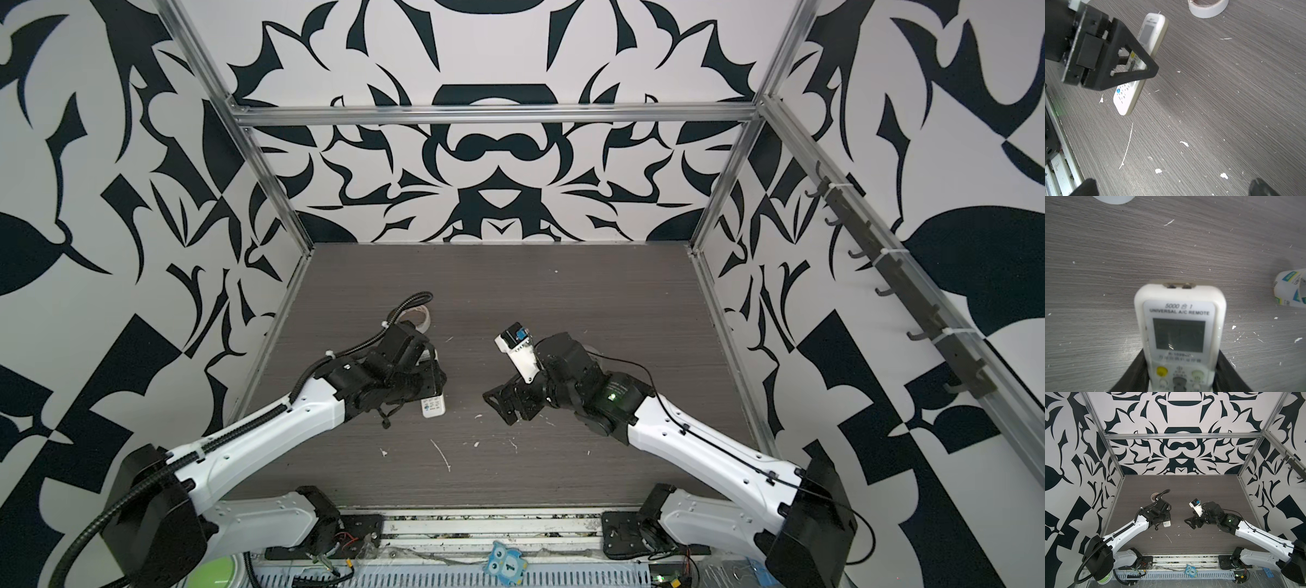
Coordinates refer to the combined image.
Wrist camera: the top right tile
Question: What is the two-direction offset between the gripper axis and the remote control at pixel (1152, 29) (m)? Leave out the unit. Count right and down as positive.
Answer: (-0.024, -0.056)

Question: how far do the fingers have to go forward to get to the remote control at pixel (1152, 29)
Give it in m. Leave out the unit.
Answer: 0.159

